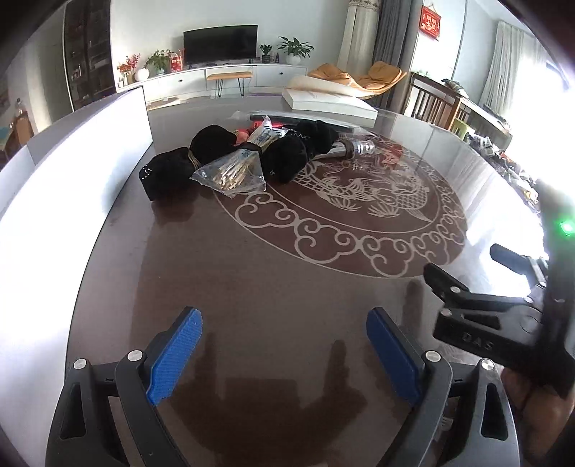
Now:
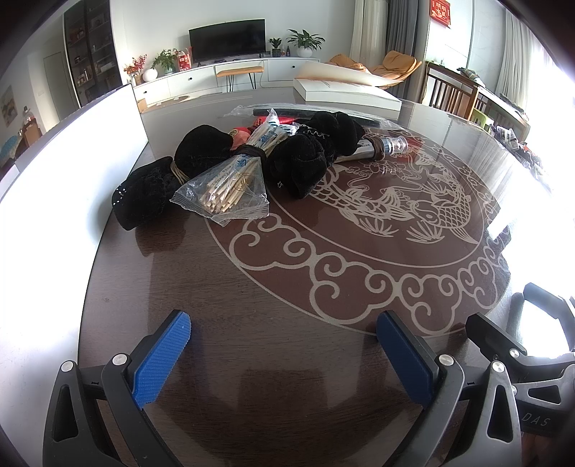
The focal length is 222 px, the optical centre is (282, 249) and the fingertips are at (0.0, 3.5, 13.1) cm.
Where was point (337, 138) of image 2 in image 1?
[316, 140]
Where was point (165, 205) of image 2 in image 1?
[184, 182]
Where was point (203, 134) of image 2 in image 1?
[214, 132]
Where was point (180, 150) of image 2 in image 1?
[195, 143]
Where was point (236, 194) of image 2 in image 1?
[240, 176]
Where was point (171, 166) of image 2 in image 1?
[188, 154]
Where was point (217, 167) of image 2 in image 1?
[225, 157]
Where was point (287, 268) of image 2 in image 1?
[278, 227]
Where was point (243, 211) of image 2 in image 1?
[245, 188]
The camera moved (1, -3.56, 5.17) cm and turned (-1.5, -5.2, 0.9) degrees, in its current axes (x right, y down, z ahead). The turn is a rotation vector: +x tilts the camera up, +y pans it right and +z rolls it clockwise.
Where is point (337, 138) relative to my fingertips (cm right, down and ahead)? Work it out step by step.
Same point in image 1: (316, 140)
Lens distortion: too large to triangulate
Depth by eye ≈ 16.7 cm
Right of the camera ≈ 4.7 cm
Down from the camera ≈ -9.4 cm
Offset = (right, down, depth) - fingertips = (4.7, -9.4, 16.7) - (0.0, 3.5, 13.1) = (4.7, -12.9, 3.6) cm
If I closed now, would that point be between the fingertips? no
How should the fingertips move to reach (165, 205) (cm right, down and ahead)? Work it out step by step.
Same point in image 1: (184, 182)
Lens distortion: noticeable, but triangulation still works here
With the camera's turn undone = (184, 182) rotated by (1.5, 5.2, -0.9) degrees = (205, 179)
Disparity in x = 205 - 165 = 40 px
Pixels from centre = 205 - 282 = -77 px
Depth = (focal length · move right - pixels from centre · move ahead) / disparity = (222 · 1 - (-77) · 5.17) / 40 = (222 - (-398.09)) / 40 = 620.09 / 40 = 15.5 cm
Right of the camera ≈ -9.2 cm
Down from the camera ≈ -3.4 cm
Offset = (right, down, depth) - fingertips = (-9.2, -3.4, 15.5) - (0.0, 3.5, 13.1) = (-9.2, -6.9, 2.4) cm
If I closed now, would that point be between the fingertips? no
